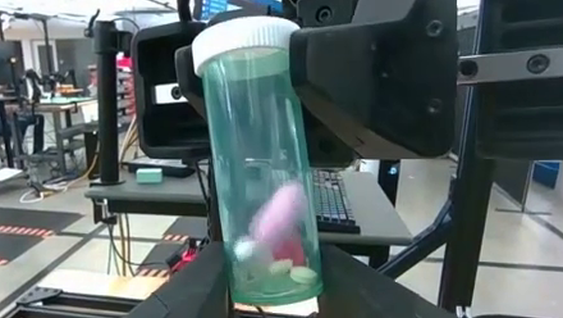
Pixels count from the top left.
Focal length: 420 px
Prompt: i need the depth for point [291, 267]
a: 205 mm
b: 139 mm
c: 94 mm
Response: c

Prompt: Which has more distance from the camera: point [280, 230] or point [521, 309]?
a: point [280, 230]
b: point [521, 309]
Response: b

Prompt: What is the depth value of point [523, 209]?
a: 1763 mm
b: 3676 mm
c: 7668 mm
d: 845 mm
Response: b

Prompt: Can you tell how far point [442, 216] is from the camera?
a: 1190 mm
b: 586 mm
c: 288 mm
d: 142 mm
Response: b

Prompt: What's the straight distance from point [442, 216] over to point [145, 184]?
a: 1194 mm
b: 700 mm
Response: b

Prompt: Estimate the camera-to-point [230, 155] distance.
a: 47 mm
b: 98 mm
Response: b

